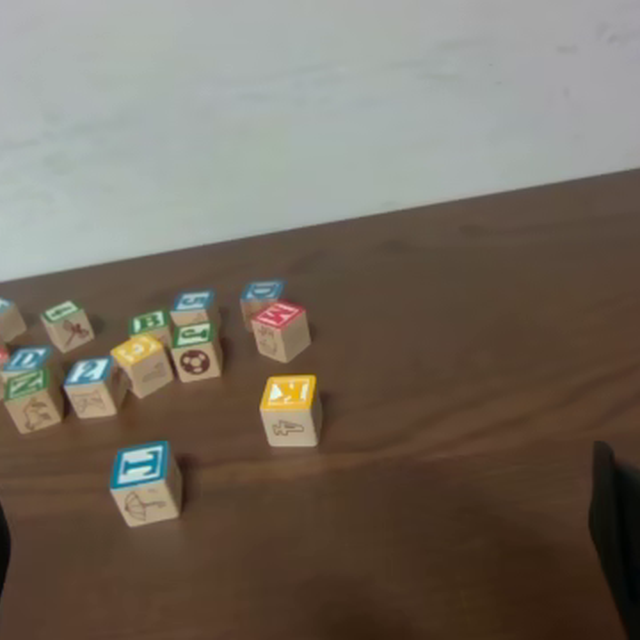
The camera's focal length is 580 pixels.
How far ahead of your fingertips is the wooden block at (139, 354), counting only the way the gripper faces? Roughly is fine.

About 29 cm

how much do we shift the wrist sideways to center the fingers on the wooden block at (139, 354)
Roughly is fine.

Left: 10 cm

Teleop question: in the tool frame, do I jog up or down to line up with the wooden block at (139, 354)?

Down

